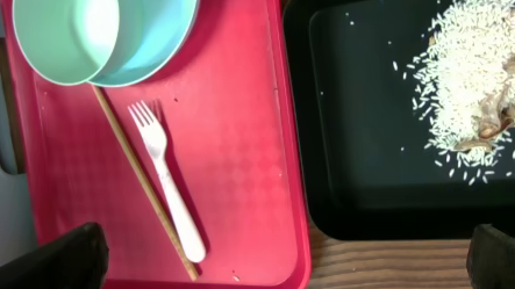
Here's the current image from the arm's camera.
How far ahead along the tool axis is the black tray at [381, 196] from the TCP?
0.171 m from the fingertips.

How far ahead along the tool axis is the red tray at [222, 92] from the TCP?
0.236 m from the fingertips.

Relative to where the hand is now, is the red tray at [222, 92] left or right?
That's left.

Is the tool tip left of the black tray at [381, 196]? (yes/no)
yes

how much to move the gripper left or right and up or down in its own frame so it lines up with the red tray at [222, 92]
The in-plane displacement from the gripper axis to the red tray at [222, 92] amounts to 0.059 m to the left and 0.058 m down.

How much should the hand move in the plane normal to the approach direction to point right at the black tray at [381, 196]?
Shift 0.074 m to the right and 0.121 m down.

